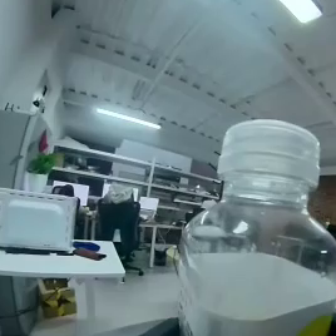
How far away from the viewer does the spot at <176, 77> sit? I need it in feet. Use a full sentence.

The spot at <176, 77> appears at a camera distance of 9.6 feet.

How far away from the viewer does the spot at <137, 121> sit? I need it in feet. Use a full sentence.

The spot at <137, 121> appears at a camera distance of 12.2 feet.

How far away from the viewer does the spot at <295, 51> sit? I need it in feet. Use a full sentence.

The spot at <295, 51> appears at a camera distance of 5.7 feet.

